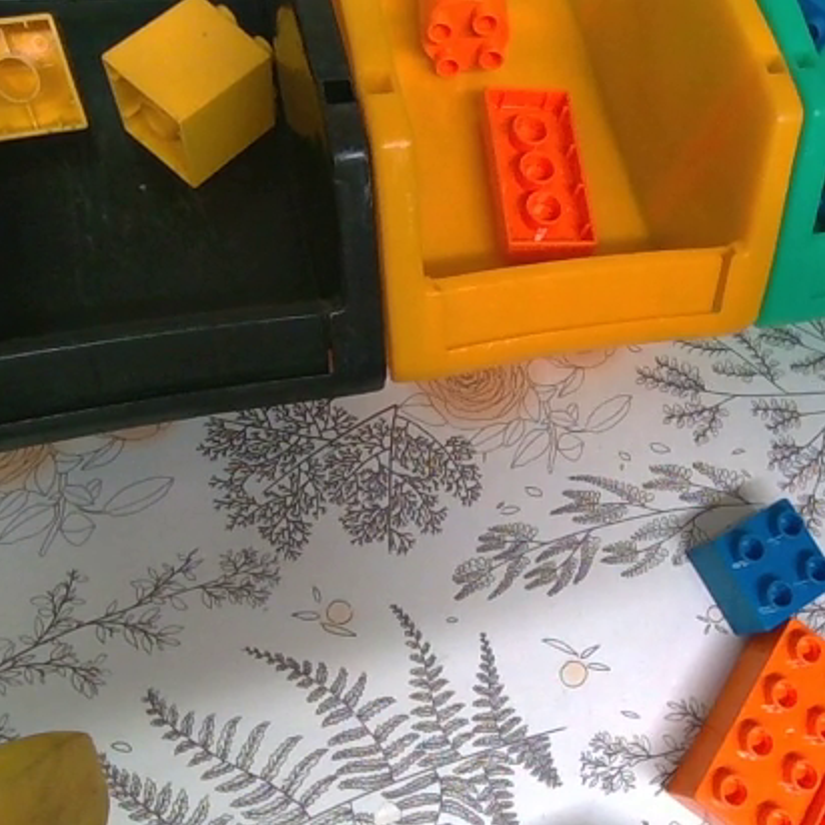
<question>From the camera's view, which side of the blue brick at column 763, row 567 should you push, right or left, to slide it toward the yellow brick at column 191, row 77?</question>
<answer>right</answer>
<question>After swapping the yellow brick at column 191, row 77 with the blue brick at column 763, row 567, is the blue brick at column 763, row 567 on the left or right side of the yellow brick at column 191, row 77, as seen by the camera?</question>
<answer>left</answer>
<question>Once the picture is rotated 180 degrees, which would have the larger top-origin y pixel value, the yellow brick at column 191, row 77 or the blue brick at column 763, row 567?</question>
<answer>the yellow brick</answer>
